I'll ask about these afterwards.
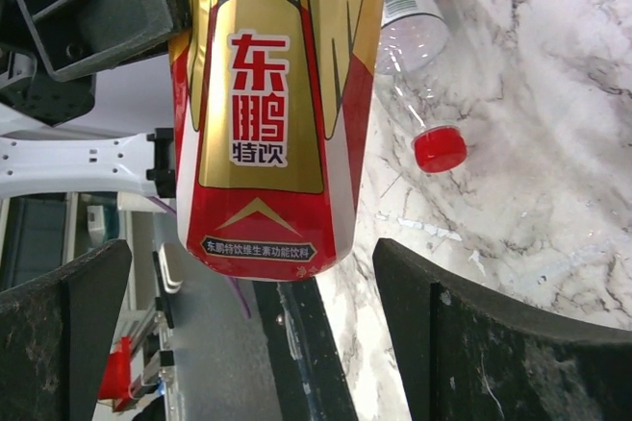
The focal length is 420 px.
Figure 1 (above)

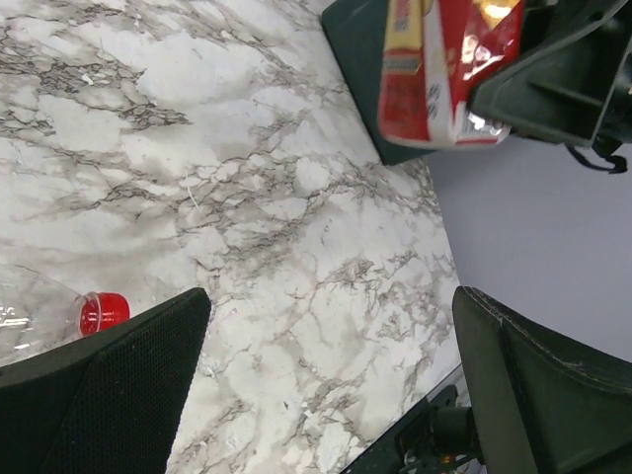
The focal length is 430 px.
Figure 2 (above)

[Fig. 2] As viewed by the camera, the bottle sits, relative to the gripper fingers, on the left.
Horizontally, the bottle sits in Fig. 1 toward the right.
